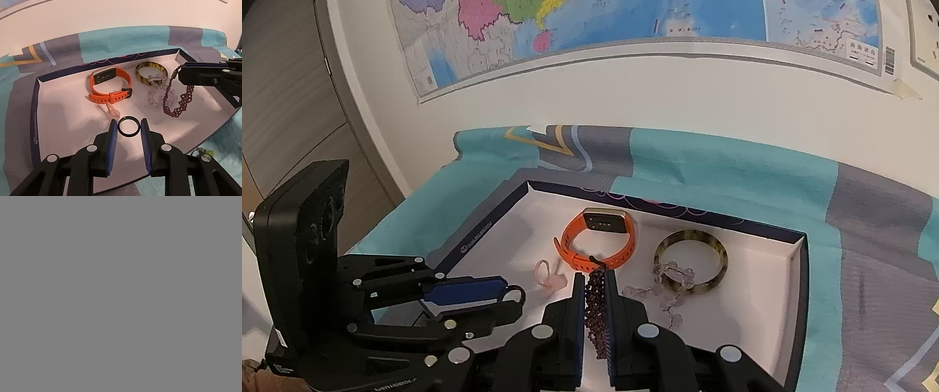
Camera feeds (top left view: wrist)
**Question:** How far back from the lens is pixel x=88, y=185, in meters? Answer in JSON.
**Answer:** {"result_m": 0.053}

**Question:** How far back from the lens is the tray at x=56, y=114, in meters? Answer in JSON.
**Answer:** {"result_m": 0.178}

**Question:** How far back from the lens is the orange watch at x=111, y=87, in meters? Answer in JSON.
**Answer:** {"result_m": 0.216}

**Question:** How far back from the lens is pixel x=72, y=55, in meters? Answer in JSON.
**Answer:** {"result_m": 0.285}

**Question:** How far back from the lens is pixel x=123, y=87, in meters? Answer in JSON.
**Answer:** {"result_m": 0.217}

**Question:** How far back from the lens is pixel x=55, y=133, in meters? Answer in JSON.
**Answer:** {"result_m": 0.158}

